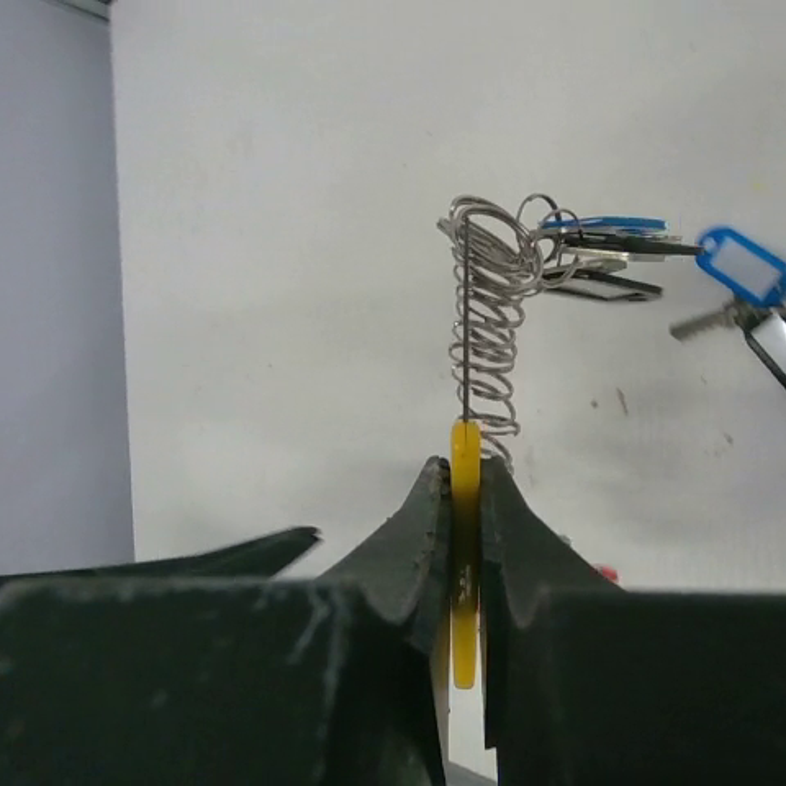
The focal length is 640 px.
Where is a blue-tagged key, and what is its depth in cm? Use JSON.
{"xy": [736, 261], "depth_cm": 29.0}
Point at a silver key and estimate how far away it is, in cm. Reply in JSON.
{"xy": [727, 318], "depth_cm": 29.4}
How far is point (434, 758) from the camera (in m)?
0.076
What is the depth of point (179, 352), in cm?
63.7
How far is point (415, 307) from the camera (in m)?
0.423
